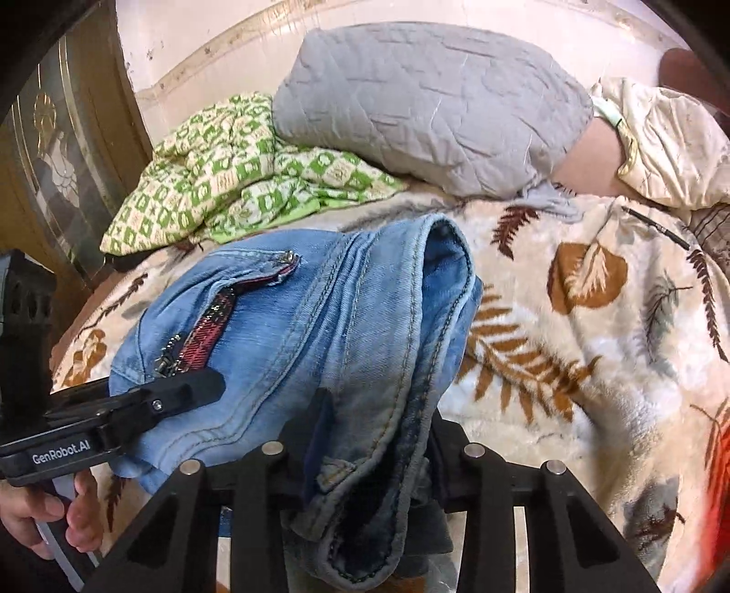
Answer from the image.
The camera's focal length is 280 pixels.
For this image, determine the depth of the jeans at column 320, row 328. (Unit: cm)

13.4 centimeters

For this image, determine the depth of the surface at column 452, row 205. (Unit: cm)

35.9 centimeters

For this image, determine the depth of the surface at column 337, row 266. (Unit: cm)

15.0 centimeters

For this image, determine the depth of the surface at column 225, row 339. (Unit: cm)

13.8 centimeters

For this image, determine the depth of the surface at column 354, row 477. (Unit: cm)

8.1 centimeters

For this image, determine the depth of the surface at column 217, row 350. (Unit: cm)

13.5 centimeters

